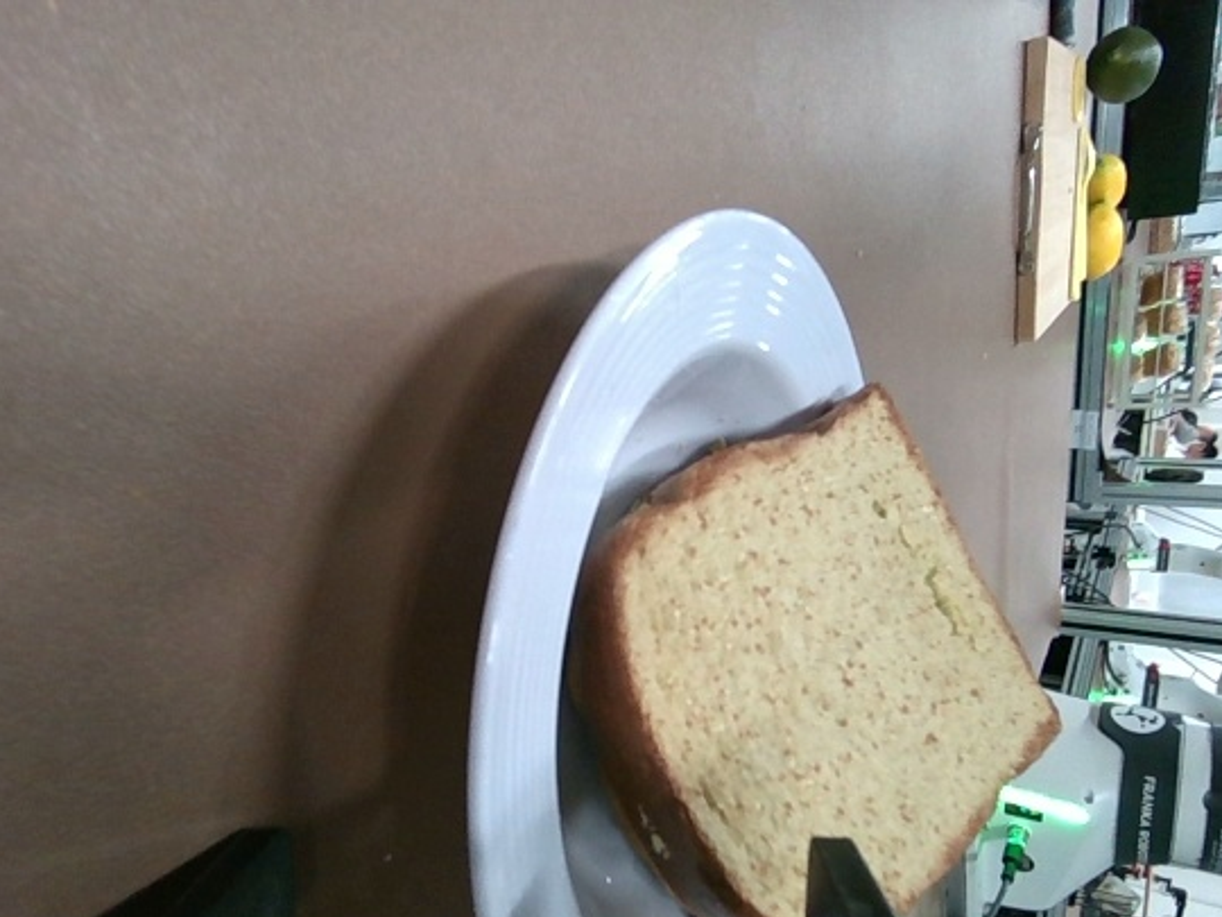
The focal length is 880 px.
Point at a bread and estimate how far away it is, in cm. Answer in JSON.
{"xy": [802, 666], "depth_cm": 19.8}
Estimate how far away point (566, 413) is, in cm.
14.9
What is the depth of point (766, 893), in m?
0.17
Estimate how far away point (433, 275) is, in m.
0.17
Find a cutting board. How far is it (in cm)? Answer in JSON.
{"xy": [1053, 130], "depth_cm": 73.7}
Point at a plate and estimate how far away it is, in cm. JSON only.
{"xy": [720, 338], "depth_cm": 20.5}
